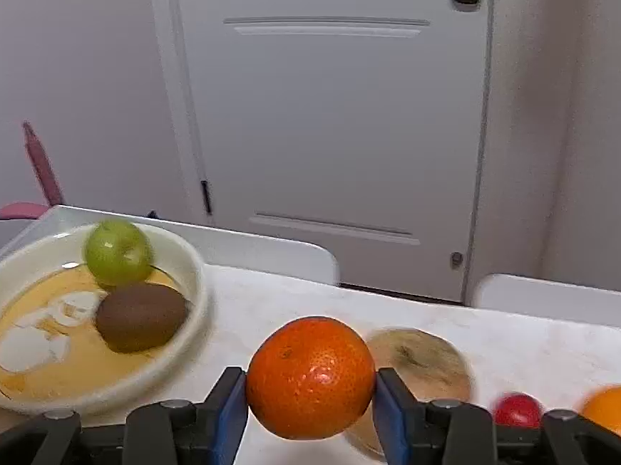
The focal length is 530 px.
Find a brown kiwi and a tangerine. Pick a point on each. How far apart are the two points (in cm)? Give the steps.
Brown kiwi: pixel (138, 315), depth ~ 33.2 cm
Tangerine: pixel (312, 374), depth ~ 12.7 cm
Difference in the image plane ~ 11.0 cm
Depth difference = 33.2 - 12.7 = 20.5 cm
Straight-line distance = sqrt(difference in the image plane**2 + depth difference**2) = sqrt(11.0**2 + 20.5**2) = 23.3 cm
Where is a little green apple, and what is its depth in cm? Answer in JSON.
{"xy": [118, 255], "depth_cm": 38.3}
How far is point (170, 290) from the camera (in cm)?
35.4
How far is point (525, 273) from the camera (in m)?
1.332
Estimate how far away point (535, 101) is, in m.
1.063
